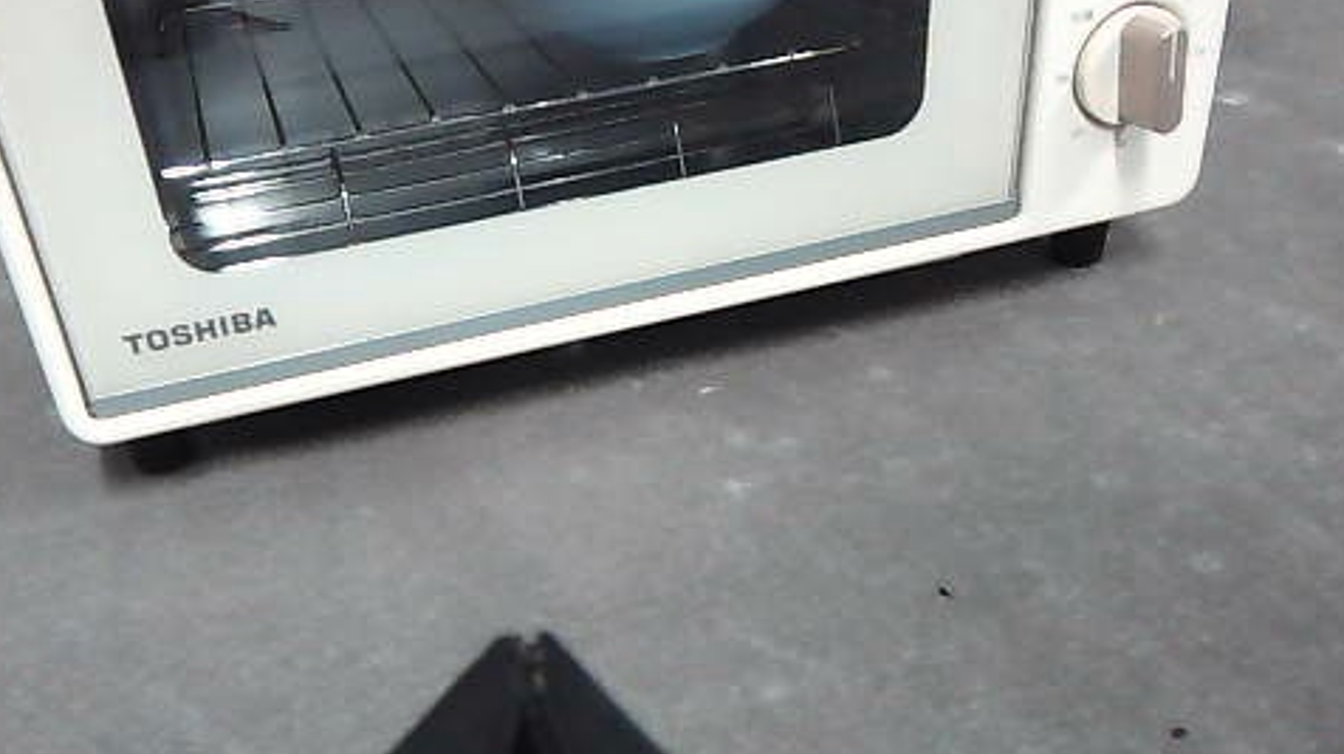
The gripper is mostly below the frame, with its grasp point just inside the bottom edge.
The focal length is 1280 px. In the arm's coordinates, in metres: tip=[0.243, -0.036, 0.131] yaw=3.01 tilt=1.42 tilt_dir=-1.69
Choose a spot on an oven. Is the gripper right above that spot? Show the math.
Oven: at (535, 46)
Spot straight below the gripper: below the image
Error right in the image ≈ 0.004 m
Error up in the image ≈ 0.262 m
Image right, in the arm's axes = (cos(yaw), sin(yaw)) = (cos(3.01), sin(3.01)) = (-0.991, 0.131)
Image up, in the arm's axes = (-sin(yaw), cos(yaw)) = (-0.131, -0.991)
Move = error right * image right + error up * image up = 0.004 * (-0.991, 0.131) + 0.262 * (-0.131, -0.991) = (-0.038, -0.259) m
New position = tip + move = (0.243, -0.036) + (-0.038, -0.259) = (0.205, -0.295) m
Length of the move = sqrt((-0.038)^2 + (-0.259)^2) = 0.262 m
Lined up (within 0.02 m)? 0.262 >= 0.02, so no
